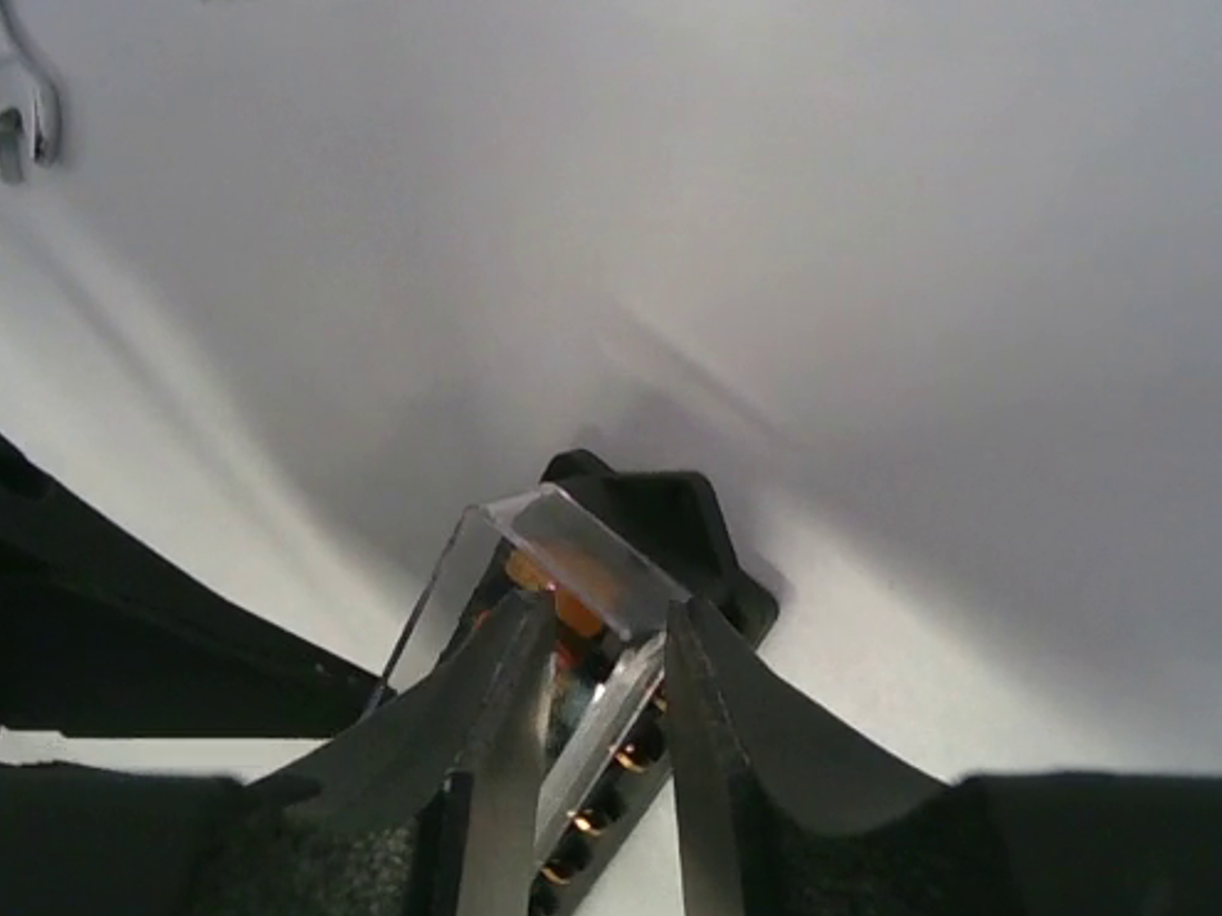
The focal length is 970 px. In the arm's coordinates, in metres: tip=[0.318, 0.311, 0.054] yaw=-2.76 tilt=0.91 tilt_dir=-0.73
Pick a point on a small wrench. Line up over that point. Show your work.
Small wrench: pixel (18, 102)
Going straight down, the gripper lands at: (614, 606)
Gap right in the image ≈ -0.210 m
Gap up in the image ≈ 0.118 m
Image right, in the arm's axes = (cos(yaw), sin(yaw)) = (cos(-2.76), sin(-2.76)) = (-0.928, -0.372)
Image up, in the arm's axes = (-sin(yaw), cos(yaw)) = (0.372, -0.928)
Move = gap right × image right + gap up × image up = -0.210 × (-0.928, -0.372) + 0.118 × (0.372, -0.928) = (0.239, -0.031) m
New position = tip + move = (0.318, 0.311) + (0.239, -0.031) = (0.557, 0.280) m
Distance to move = √(0.239² + (-0.031)²) = 0.241 m
Lined up already (within 0.02 m)? 0.241 ≥ 0.02, so no
